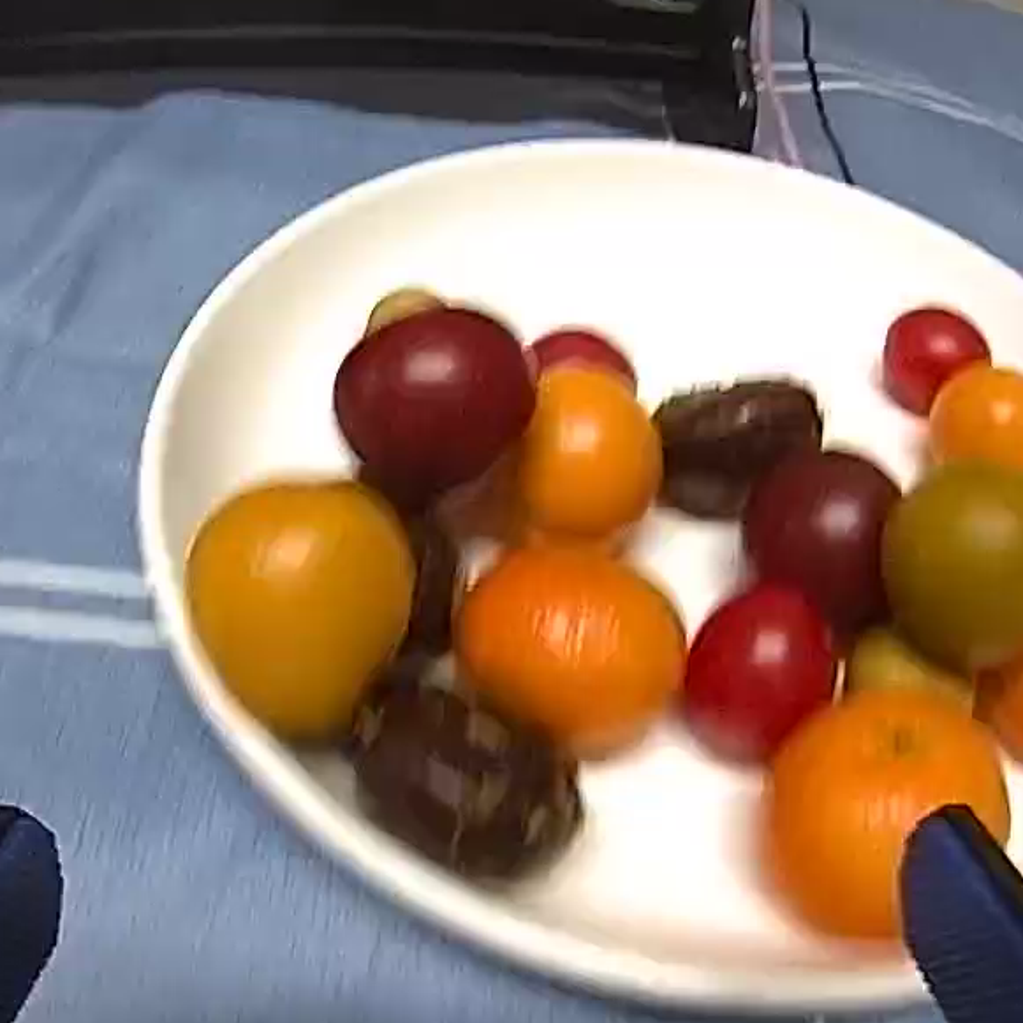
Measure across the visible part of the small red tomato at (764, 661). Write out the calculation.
Real size ≈ 3.2 cm
Edge pixels: (691, 728), (818, 613)
Size in pixels = √((818 - 691)² + (728 - 613)²) = 171 px
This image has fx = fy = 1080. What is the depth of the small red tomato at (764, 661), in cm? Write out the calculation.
Depth = focal length × real size / size in pixels = 1080 × 3.2 / 171 = 20.2 cm
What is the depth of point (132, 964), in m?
0.18
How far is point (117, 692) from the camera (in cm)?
21.8
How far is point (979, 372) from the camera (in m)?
0.25
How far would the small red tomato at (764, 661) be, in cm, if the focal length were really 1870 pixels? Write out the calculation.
Depth = focal length × real size / size in pixels = 1870 × 3.2 / 171 = 35.0 cm
